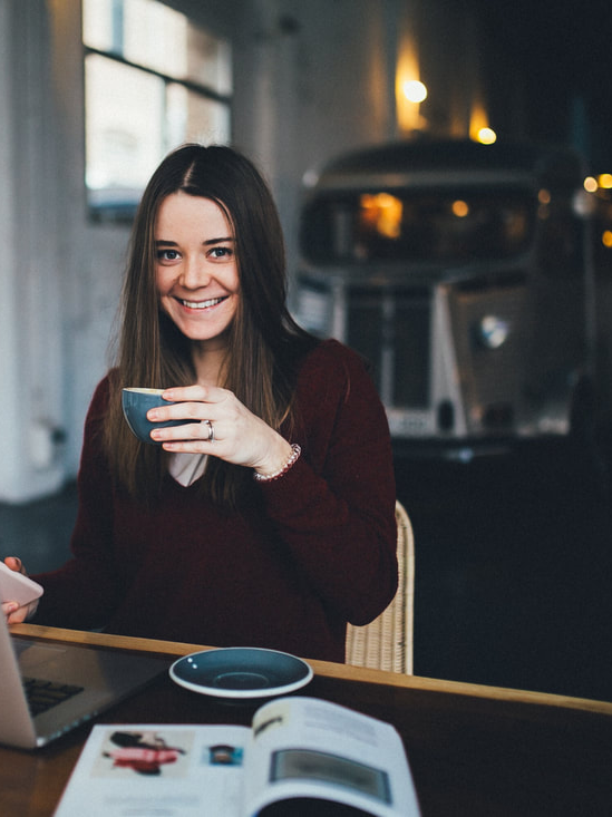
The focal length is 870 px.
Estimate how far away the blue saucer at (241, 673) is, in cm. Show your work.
Edges: (168, 673), (313, 673)
Real size ≈ 14.5 cm
Size in the image = 313 − 168 = 145 px
Distance = focal length × real size / size in the image = 870 × 14.5 / 145 = 87.0 cm
